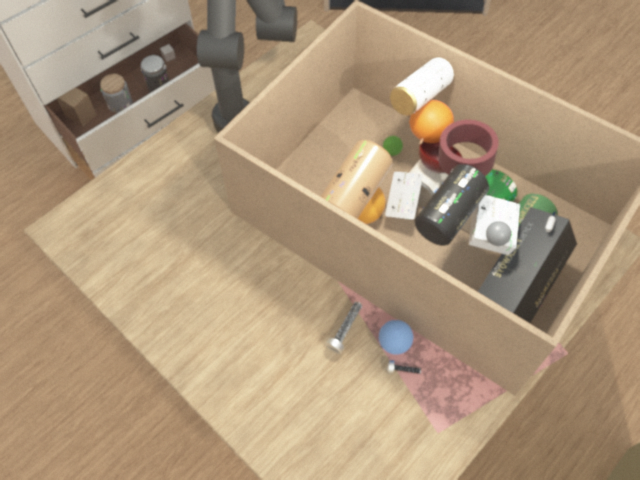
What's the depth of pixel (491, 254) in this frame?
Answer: 119.2 cm
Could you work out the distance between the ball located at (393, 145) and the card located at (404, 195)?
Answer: 13.5 cm
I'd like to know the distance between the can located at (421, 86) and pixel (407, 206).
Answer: 21.2 cm
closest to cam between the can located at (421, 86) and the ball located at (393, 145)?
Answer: The can
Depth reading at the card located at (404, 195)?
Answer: 118.8 cm
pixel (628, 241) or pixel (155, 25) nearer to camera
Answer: Pixel (628, 241)
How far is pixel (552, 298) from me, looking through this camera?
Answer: 114.7 cm
